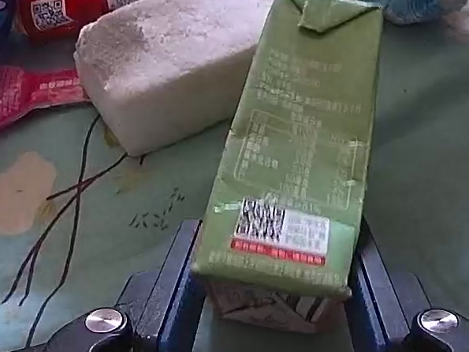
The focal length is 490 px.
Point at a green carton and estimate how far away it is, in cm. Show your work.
Pixel: (304, 134)
Endpoints: (229, 132), (369, 155)
Apparent size = sqrt((369 - 229)^2 + (155 - 132)^2) = 142 px
Actual size: about 3.2 cm
Distance = focal length * actual size / apparent size = 490 * 3.2 / 142 = 11.0 cm
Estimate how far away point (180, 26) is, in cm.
16.6
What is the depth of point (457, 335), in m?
0.071
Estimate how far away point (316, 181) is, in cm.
10.2
